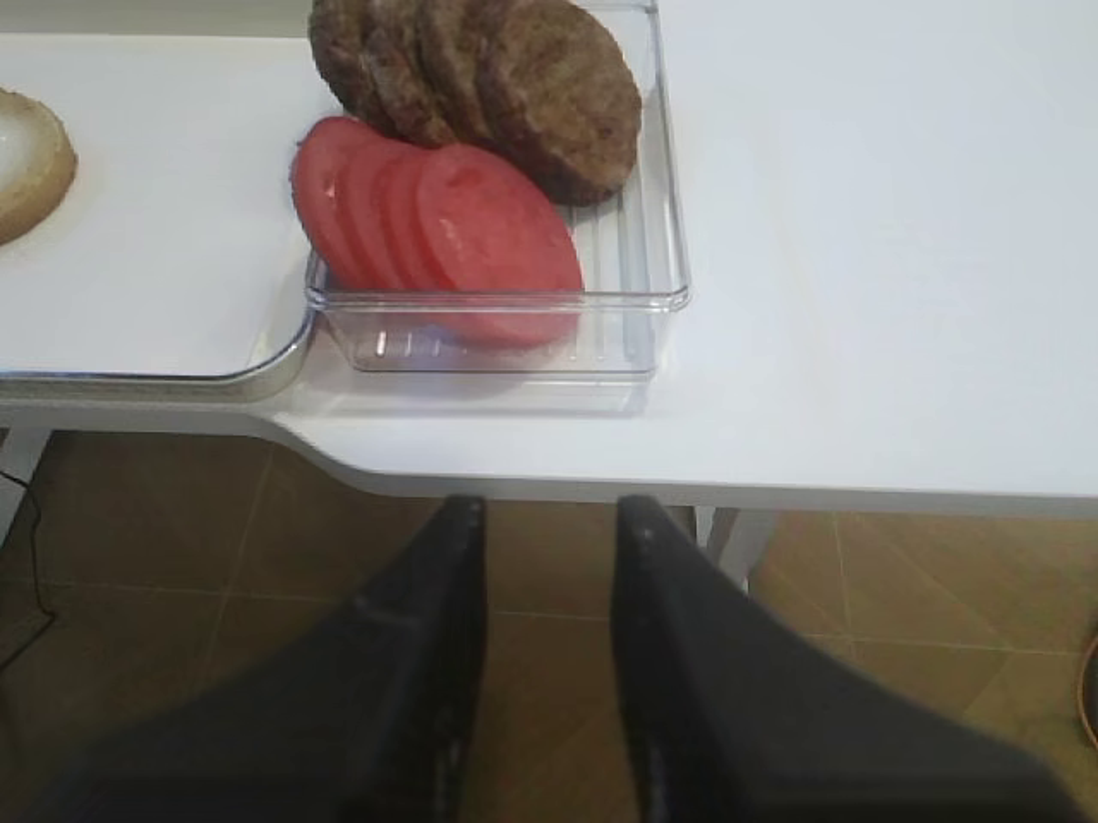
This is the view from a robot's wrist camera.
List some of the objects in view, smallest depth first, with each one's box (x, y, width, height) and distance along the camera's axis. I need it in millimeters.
- red tomato slice: [336, 141, 89, 149]; 297 mm
- red tomato slice: [292, 117, 96, 171]; 299 mm
- red tomato slice: [377, 154, 72, 136]; 305 mm
- red tomato slice: [415, 146, 168, 202]; 316 mm
- brown burger patty: [364, 0, 92, 147]; 329 mm
- brown burger patty: [309, 0, 87, 135]; 330 mm
- brown burger patty: [419, 0, 75, 147]; 339 mm
- brown burger patty: [477, 0, 165, 206]; 358 mm
- clear plastic container: [307, 2, 383, 380]; 365 mm

